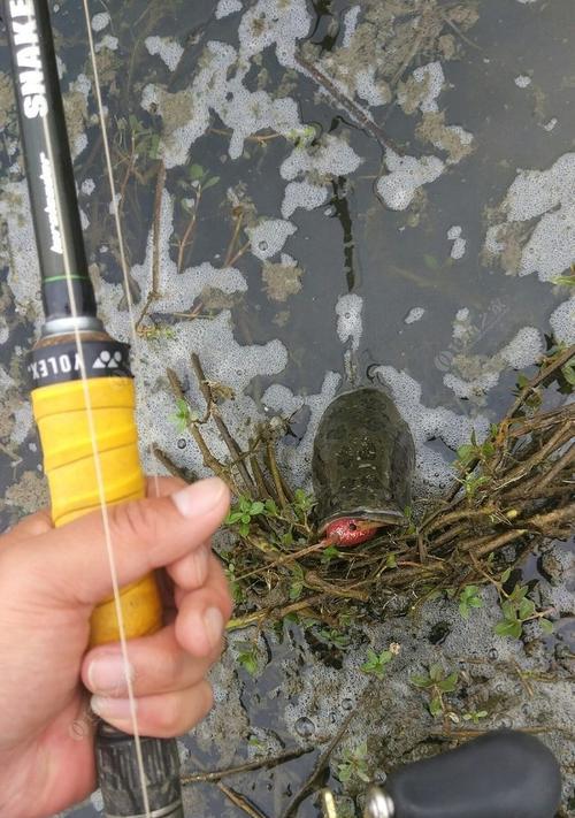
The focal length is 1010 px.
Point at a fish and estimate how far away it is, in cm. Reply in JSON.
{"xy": [361, 467], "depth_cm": 60.5}
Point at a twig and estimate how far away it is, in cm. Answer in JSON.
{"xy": [155, 245], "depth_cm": 71.6}
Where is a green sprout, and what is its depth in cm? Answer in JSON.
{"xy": [519, 611], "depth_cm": 64.4}
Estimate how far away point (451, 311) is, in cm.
67.9
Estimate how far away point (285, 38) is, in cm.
70.6
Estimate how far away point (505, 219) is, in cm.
67.9
